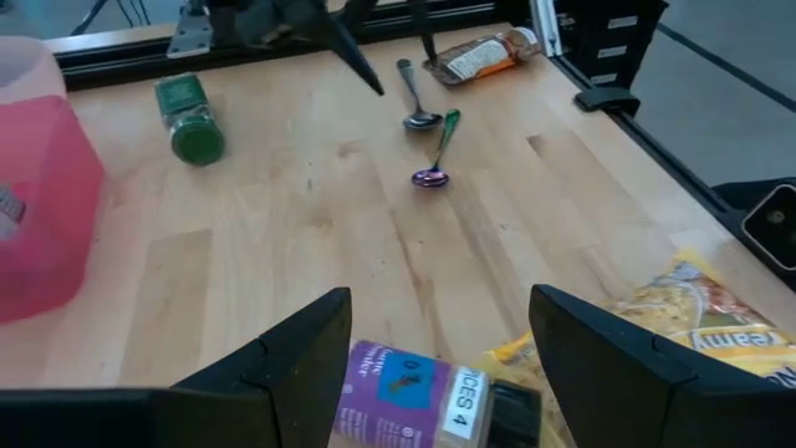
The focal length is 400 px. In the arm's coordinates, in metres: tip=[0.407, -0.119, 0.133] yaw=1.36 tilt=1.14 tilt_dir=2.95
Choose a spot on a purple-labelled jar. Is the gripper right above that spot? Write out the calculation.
Purple-labelled jar: pixel (417, 397)
Going straight down, the gripper lands at: (433, 419)
Error right in the picture: about -0.007 m
Error up in the picture: about 0.010 m
Picture right, in the arm's axes = (cos(yaw), sin(yaw)) = (cos(1.36), sin(1.36)) = (0.209, 0.978)
Picture up, in the arm's axes = (-sin(yaw), cos(yaw)) = (-0.978, 0.209)
Move = error right * picture right + error up * picture up = -0.007 * (0.209, 0.978) + 0.010 * (-0.978, 0.209) = (-0.011, -0.005) m
New position = tip + move = (0.407, -0.119) + (-0.011, -0.005) = (0.396, -0.124) m
Length of the move = sqrt((-0.011)^2 + (-0.005)^2) = 0.012 m
Lined up (within 0.02 m)? 0.012 < 0.02, so yes
